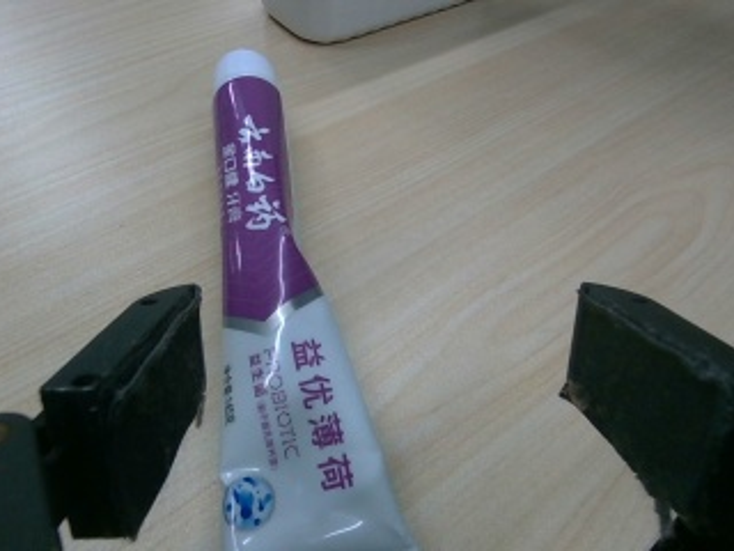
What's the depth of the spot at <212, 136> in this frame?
That's 221 millimeters.
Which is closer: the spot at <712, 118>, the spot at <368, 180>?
That would be the spot at <368, 180>.
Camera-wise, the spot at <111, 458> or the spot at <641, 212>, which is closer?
The spot at <111, 458> is in front.
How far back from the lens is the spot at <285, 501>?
The depth is 117 millimeters.
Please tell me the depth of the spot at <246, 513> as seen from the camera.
Somewhere near 117 millimeters.
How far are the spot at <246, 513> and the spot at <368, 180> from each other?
It comes to 137 millimeters.
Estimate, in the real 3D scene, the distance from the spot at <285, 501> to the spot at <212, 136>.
Roughly 163 millimeters in a straight line.
